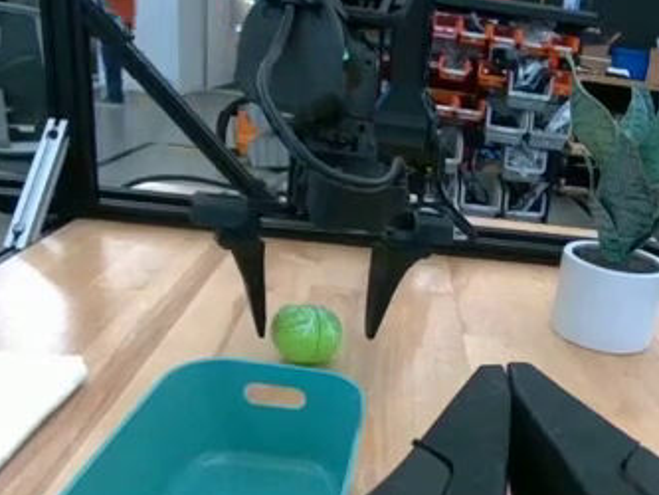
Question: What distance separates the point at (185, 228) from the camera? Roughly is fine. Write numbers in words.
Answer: Seventy-nine centimetres.

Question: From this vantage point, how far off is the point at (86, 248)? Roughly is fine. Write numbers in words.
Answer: Seventy-one centimetres.

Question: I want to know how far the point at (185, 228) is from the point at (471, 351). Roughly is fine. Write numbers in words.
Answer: Forty centimetres.

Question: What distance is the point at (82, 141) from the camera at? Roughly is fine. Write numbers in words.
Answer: Seventy-eight centimetres.

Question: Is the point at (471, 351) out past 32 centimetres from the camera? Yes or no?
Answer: Yes.

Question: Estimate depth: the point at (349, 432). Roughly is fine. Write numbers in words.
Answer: Thirty-six centimetres.

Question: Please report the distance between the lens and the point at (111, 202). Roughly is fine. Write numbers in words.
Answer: Eighty-one centimetres.

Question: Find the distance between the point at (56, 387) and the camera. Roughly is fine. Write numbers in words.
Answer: Forty-four centimetres.

